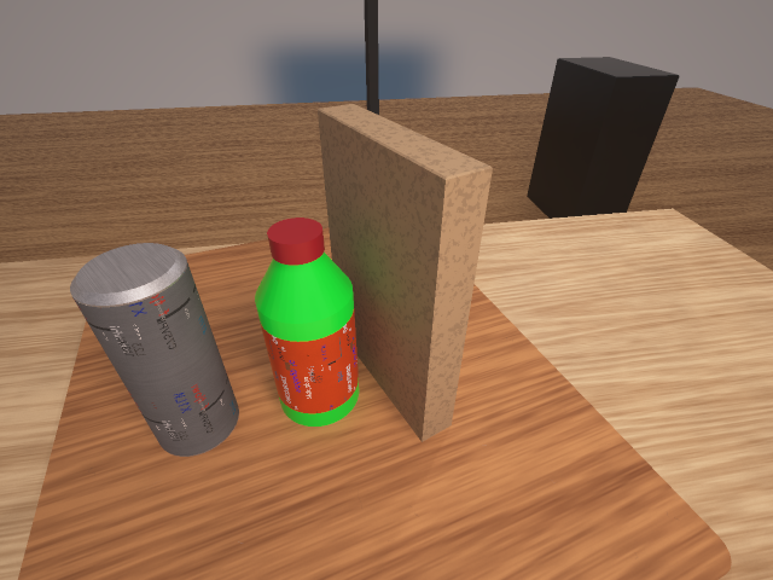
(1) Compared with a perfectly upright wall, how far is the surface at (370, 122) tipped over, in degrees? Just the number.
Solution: 90
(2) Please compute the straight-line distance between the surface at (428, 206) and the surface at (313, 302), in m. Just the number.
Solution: 0.09
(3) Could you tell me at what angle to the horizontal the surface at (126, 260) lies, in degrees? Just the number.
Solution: 0
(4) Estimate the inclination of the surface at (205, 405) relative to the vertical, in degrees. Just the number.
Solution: 0
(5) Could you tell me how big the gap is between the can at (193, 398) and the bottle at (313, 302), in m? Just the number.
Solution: 0.03
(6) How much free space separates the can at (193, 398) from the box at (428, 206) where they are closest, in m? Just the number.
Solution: 0.10
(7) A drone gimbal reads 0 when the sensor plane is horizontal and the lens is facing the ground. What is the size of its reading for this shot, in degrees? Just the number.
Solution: 53
